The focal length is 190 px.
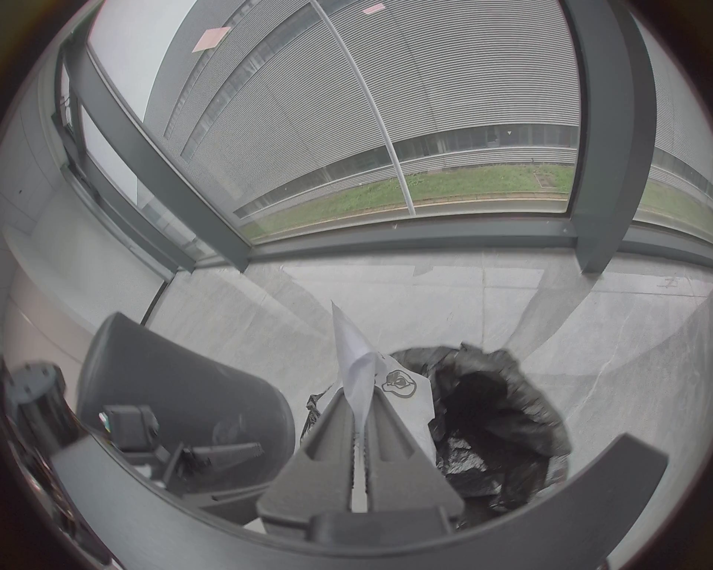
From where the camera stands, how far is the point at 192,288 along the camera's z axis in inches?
57.59

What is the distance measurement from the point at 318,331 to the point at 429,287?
330mm

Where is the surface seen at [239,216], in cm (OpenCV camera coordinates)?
(-58.4, -34.5, 83.4)

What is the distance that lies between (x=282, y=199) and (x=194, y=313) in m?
1.10

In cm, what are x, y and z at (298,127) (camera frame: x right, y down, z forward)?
(-15.9, -42.8, 41.6)

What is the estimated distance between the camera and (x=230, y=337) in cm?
73.5

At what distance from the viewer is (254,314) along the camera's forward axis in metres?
0.74

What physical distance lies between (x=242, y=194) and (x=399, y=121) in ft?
2.24

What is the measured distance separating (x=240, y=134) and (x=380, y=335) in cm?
74.0

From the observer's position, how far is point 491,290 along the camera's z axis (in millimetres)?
392

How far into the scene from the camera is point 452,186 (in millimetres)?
439

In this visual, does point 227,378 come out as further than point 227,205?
No

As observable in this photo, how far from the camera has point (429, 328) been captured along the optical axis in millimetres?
413

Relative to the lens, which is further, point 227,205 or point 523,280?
point 227,205

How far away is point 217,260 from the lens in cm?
134.2

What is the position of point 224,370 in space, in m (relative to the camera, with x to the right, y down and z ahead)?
(-0.289, 0.183, 0.347)

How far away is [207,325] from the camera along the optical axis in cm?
90.5

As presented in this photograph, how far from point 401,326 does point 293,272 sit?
52.4cm

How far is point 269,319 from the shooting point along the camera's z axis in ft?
2.22

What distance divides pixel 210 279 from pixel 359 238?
1341 millimetres

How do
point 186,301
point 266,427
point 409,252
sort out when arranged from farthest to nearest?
point 186,301
point 409,252
point 266,427

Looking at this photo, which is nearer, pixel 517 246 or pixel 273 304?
pixel 517 246

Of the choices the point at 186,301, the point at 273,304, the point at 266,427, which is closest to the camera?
the point at 266,427
